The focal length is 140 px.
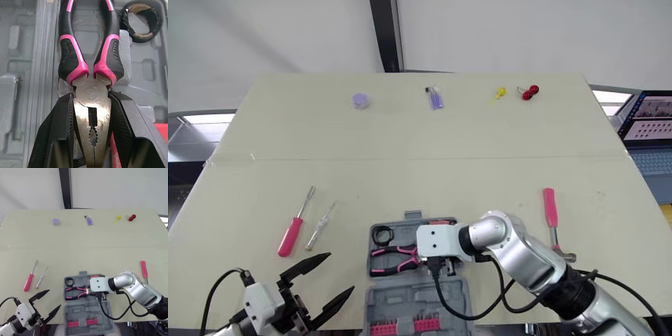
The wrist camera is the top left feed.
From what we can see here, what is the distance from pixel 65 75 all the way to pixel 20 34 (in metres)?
0.084

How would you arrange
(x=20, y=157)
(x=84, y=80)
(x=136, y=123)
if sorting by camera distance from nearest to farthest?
(x=136, y=123) → (x=84, y=80) → (x=20, y=157)

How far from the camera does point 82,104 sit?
83mm

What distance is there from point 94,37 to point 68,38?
0.167ft

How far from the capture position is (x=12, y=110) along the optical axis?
0.118 m

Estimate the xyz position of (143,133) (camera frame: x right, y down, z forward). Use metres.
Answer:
(0.025, 0.021, 0.058)

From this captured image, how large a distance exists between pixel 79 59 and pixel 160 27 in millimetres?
117

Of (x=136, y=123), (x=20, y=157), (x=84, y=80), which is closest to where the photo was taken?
(x=136, y=123)

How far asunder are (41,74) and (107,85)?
6.9 centimetres

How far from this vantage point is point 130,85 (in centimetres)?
13.8

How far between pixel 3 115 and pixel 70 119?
8.3 cm

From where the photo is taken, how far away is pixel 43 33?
142mm

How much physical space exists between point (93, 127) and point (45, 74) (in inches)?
2.95

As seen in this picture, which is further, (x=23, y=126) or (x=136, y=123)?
(x=23, y=126)

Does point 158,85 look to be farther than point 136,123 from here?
Yes

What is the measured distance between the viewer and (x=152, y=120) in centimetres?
12.9

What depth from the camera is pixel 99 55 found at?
0.337 ft

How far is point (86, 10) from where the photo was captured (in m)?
0.153

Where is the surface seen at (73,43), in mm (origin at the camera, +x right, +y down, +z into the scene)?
(-8, -30, 103)

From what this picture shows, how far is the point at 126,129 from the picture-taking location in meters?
0.063

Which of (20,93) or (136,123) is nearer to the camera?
(136,123)

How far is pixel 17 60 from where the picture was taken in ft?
0.439

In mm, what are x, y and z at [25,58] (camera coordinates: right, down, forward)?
(-59, -25, 135)
